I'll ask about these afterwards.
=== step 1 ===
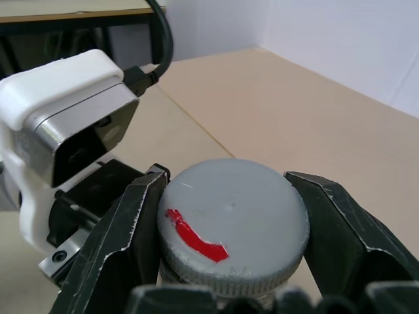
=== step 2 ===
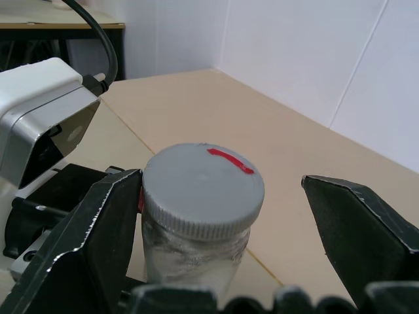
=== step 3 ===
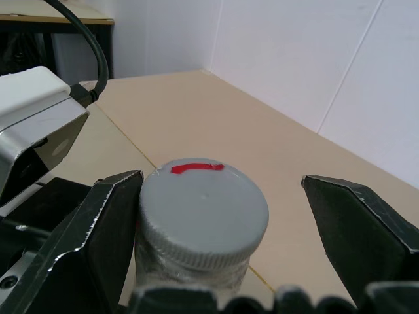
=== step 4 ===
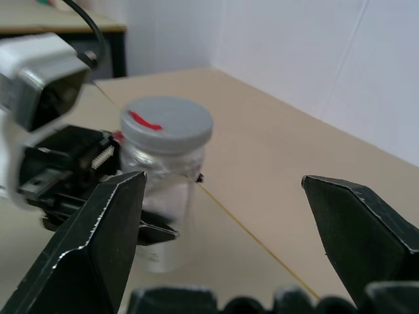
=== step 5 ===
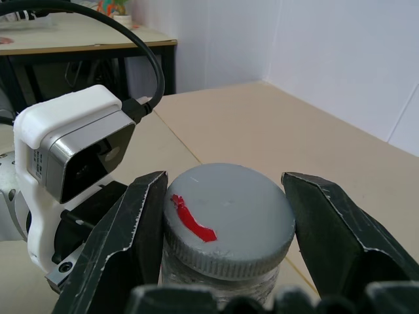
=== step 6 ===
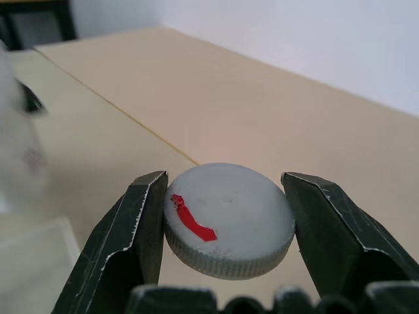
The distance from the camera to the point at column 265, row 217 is 8.7 cm.
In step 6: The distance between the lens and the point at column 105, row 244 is 6.0 cm.
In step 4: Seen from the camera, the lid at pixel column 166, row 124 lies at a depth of 12.8 cm.
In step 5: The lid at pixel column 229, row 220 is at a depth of 8.4 cm.
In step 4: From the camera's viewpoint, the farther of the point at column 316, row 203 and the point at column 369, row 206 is the point at column 316, row 203.
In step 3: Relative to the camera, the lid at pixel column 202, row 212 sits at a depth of 8.1 cm.
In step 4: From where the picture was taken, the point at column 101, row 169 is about 19.5 cm away.
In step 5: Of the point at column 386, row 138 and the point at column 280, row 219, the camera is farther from the point at column 386, row 138.
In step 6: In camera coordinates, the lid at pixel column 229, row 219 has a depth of 8.3 cm.
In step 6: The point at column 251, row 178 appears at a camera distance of 10.4 cm.
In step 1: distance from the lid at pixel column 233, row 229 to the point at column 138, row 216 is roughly 2.7 cm
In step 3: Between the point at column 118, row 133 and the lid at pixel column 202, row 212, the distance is 43.2 cm.
